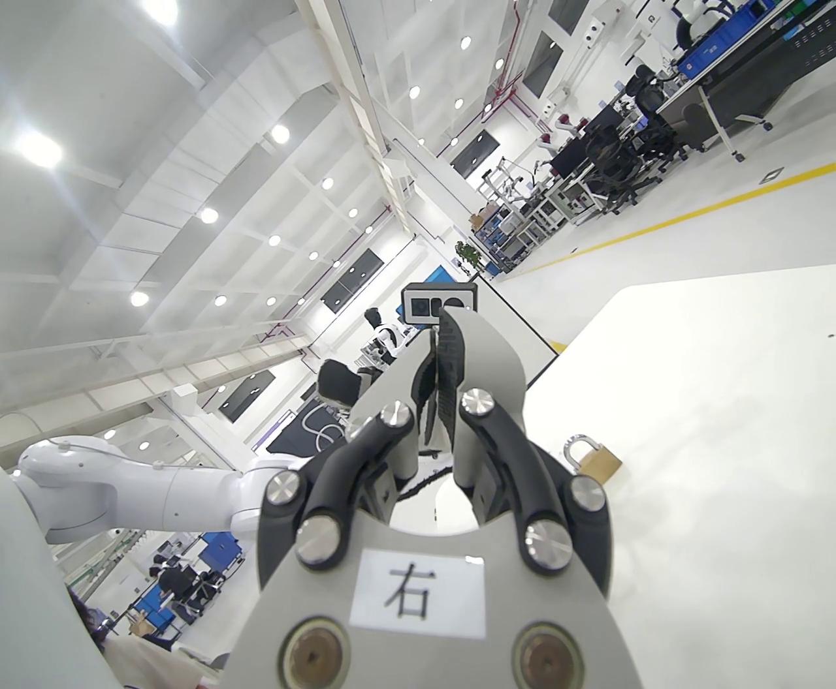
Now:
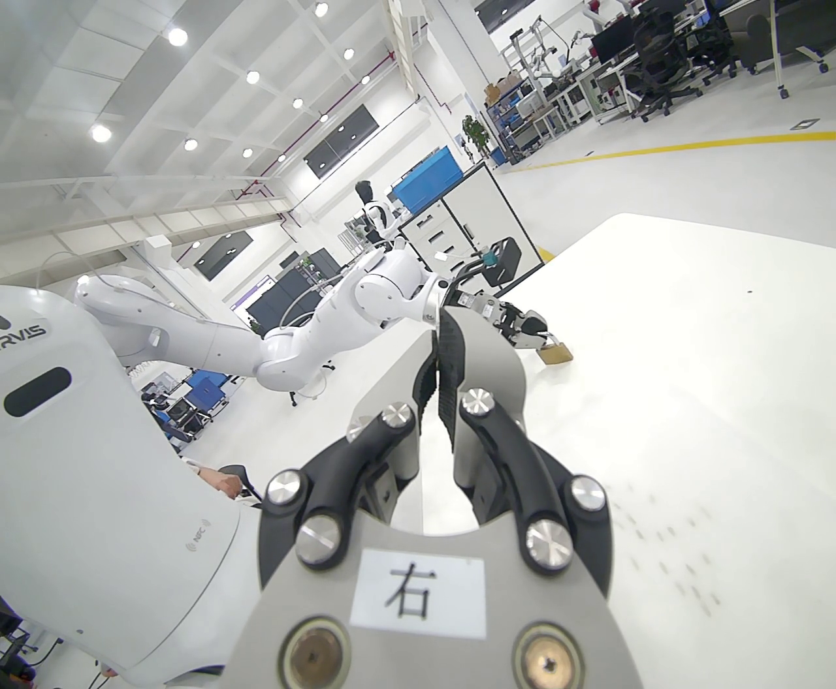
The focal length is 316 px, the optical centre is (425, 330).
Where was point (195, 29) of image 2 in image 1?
[225, 209]
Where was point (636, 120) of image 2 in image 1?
[608, 215]
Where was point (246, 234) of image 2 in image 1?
[269, 372]
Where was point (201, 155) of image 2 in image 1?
[229, 308]
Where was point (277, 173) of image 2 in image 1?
[298, 314]
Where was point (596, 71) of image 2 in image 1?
[561, 186]
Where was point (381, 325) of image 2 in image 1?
hidden
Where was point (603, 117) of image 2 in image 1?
[577, 220]
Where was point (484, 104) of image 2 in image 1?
[471, 230]
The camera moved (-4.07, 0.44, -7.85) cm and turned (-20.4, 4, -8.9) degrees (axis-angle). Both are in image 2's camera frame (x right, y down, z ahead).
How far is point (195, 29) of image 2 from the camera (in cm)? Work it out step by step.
Match in image 1: (225, 209)
Lens distortion: too large to triangulate
Estimated depth ≈ 275.3 cm
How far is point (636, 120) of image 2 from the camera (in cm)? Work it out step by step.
Match in image 1: (608, 215)
Lens distortion: too large to triangulate
Estimated depth ≈ 386.5 cm
